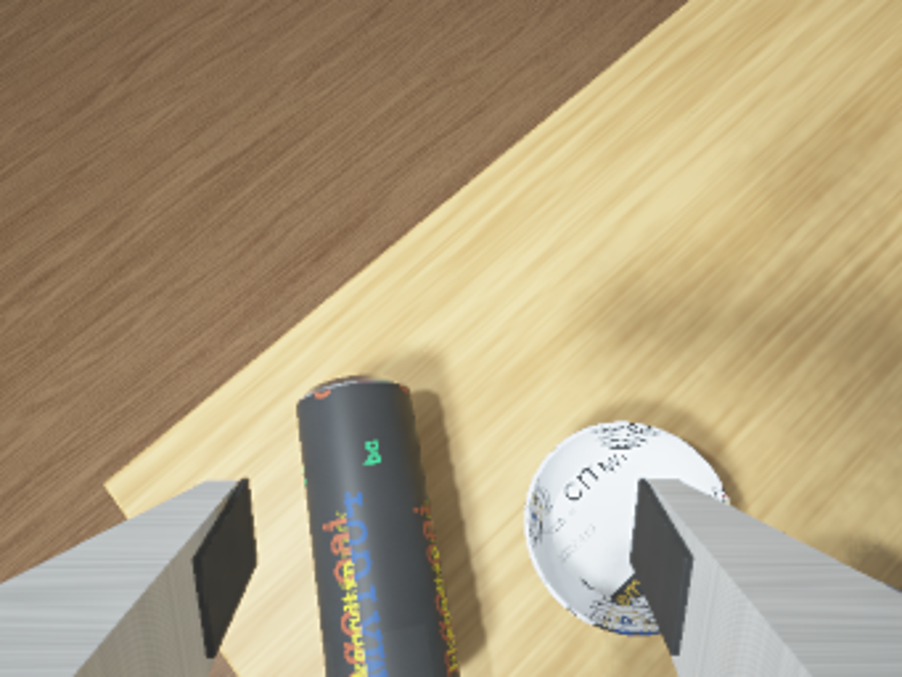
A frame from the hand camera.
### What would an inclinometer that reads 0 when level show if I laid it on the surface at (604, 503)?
0 deg

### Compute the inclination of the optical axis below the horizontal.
69 deg

